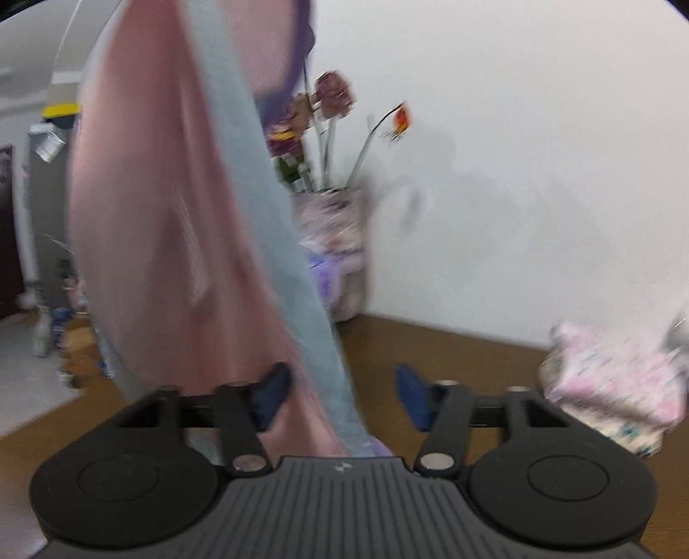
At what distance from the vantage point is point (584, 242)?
375 mm

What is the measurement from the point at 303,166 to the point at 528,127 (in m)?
0.362

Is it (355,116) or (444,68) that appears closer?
(444,68)

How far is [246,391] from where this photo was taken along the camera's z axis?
91 mm

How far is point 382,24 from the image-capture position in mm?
437

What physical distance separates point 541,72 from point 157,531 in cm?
57.3

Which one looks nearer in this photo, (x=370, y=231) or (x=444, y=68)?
(x=444, y=68)

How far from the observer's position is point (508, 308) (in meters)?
0.471

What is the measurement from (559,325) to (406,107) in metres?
0.418

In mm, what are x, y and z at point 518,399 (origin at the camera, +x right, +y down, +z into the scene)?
(49, 31, 78)

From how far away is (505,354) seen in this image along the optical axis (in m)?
0.420

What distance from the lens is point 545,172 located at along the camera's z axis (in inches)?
15.09

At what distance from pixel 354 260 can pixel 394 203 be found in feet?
0.405

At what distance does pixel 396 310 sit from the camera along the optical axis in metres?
0.592

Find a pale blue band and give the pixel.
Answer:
(275, 215)

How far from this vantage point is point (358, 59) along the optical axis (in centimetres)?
48.9

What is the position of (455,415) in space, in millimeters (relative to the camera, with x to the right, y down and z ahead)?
(28, 31, 73)

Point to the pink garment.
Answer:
[172, 223]

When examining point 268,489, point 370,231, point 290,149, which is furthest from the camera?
point 370,231
